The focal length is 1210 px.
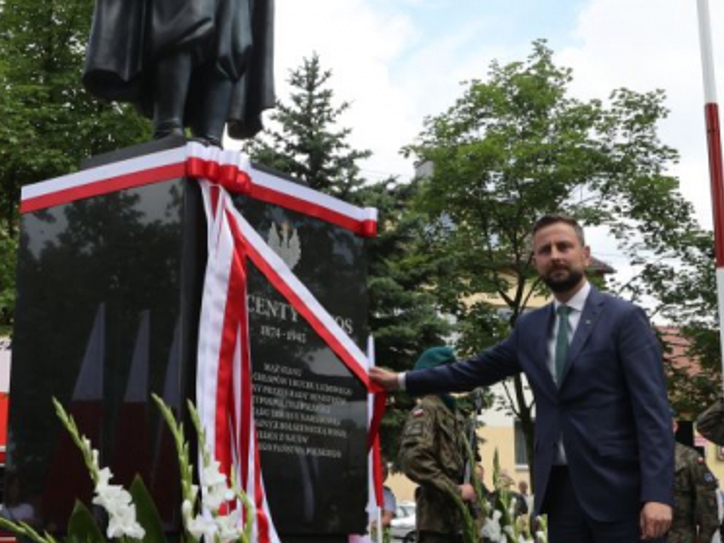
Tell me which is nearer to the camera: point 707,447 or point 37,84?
point 37,84

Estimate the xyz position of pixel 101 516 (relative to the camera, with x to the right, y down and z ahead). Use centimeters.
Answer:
(-98, 93, 462)

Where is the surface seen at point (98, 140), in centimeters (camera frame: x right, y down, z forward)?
(-399, -198, 1815)

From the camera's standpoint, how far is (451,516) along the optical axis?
22.4 feet

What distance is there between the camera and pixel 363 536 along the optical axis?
547cm

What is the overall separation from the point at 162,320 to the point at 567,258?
1568mm

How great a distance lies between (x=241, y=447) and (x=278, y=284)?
0.74 meters

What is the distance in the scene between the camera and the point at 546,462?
4.36 meters

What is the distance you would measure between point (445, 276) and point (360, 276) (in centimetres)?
1779

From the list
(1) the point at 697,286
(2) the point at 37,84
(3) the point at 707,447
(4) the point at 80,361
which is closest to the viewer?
(4) the point at 80,361

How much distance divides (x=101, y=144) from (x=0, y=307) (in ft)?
10.1

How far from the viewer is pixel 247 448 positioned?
474 centimetres

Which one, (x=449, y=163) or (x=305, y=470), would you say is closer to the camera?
(x=305, y=470)

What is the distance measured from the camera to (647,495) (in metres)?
4.02

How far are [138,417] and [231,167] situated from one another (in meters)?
1.07

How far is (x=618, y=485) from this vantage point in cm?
412

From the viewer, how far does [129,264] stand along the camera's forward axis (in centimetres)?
488

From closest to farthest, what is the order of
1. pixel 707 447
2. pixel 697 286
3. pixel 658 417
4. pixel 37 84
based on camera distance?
pixel 658 417
pixel 37 84
pixel 697 286
pixel 707 447

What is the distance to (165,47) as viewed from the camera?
5.42m

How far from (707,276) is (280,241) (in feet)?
65.8

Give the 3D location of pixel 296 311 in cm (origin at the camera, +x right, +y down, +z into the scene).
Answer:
(-28, 17, 521)

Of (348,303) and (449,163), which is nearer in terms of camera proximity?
(348,303)

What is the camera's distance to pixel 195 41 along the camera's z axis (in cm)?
539
